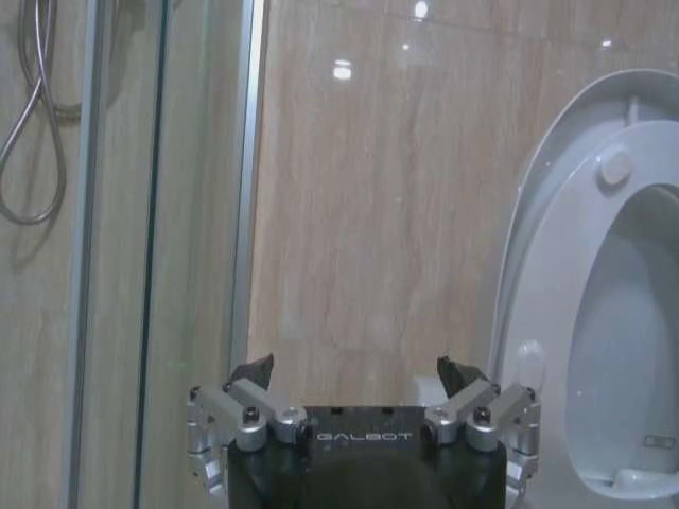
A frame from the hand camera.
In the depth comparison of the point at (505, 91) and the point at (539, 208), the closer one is the point at (539, 208).
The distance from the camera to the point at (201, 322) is 67.0cm.
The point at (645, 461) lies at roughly 48.6cm from the camera.
